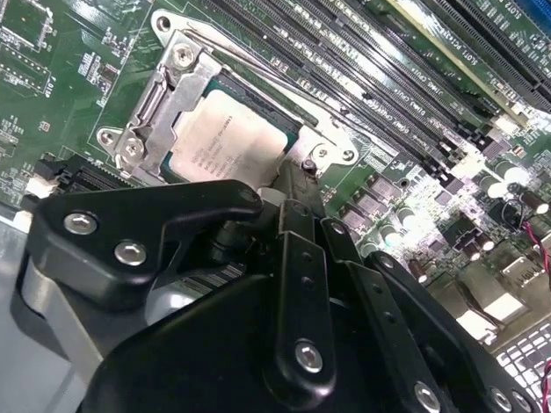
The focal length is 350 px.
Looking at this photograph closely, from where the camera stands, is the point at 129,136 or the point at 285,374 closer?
the point at 285,374

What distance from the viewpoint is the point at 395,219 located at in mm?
179

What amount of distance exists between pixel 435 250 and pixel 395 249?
0.073ft

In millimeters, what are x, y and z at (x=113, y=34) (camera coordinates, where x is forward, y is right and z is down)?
(136, -64, -69)

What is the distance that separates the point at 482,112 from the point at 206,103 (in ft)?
0.37

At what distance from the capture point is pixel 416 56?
0.457 feet

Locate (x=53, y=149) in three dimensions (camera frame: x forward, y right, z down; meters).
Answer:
(0.159, -0.104, -0.026)

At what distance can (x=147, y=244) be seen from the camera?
0.242 feet

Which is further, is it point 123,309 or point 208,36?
point 208,36

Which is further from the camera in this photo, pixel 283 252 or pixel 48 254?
pixel 283 252

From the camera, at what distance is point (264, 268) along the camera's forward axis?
0.320ft

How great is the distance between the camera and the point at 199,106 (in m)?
0.14

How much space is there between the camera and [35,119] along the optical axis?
153mm

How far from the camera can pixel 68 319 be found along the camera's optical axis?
0.07m

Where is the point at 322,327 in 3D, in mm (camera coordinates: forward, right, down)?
(72, 10, 25)

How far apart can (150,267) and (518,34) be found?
162 mm

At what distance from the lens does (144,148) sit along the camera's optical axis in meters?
0.15

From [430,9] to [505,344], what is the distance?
161 millimetres

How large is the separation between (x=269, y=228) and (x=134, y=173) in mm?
83

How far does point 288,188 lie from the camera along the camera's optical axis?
5.65 inches

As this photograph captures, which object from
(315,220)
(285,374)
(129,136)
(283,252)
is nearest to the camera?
(285,374)

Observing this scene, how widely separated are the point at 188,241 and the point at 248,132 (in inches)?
2.64

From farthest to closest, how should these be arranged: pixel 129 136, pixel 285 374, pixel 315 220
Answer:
pixel 129 136 > pixel 315 220 > pixel 285 374
